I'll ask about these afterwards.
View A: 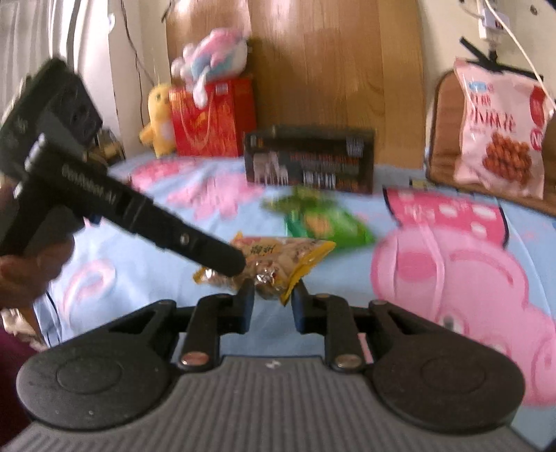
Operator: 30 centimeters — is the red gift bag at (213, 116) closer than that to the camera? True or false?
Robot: false
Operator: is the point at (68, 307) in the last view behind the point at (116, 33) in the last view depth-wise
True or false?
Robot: false
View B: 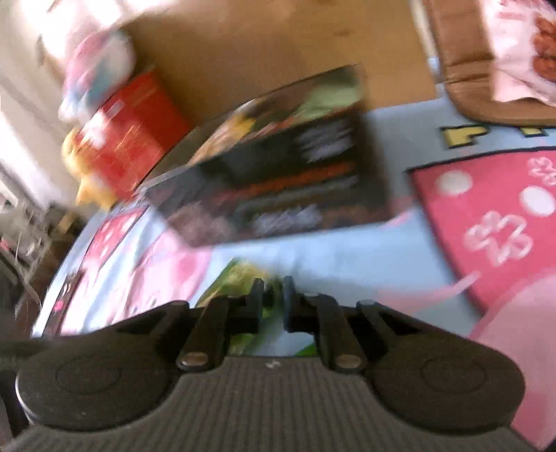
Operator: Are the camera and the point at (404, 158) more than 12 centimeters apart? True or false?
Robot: true
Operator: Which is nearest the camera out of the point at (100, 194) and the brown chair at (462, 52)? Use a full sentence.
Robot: The point at (100, 194) and the brown chair at (462, 52) differ in depth, and the closer of them is the brown chair at (462, 52).
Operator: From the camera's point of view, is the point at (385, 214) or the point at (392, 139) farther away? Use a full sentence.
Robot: Between the point at (392, 139) and the point at (385, 214), the object deeper in the scene is the point at (392, 139).
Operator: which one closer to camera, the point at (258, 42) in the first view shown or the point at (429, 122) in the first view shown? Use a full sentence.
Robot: When the point at (258, 42) in the first view shown and the point at (429, 122) in the first view shown are compared by distance to the camera, the closer is the point at (429, 122) in the first view shown.
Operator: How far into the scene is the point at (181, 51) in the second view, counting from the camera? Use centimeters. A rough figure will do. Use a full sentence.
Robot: The photo places the point at (181, 51) in the second view at a depth of 34 centimeters.
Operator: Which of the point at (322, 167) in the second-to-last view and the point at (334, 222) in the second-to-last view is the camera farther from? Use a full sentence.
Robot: Depth comparison of the point at (322, 167) in the second-to-last view and the point at (334, 222) in the second-to-last view: the farther is the point at (322, 167) in the second-to-last view.
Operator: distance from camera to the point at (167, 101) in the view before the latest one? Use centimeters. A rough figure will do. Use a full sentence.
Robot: Measured from the camera, the point at (167, 101) in the view before the latest one is 61 centimeters away.
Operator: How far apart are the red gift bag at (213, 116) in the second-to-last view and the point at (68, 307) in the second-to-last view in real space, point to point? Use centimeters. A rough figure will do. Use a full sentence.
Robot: The point at (68, 307) in the second-to-last view lies at a distance from the red gift bag at (213, 116) in the second-to-last view of about 50 centimeters.
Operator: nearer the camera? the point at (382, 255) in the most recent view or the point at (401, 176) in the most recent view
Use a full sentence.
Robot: Between the point at (382, 255) in the most recent view and the point at (401, 176) in the most recent view, the one more in the foreground is the point at (382, 255) in the most recent view.
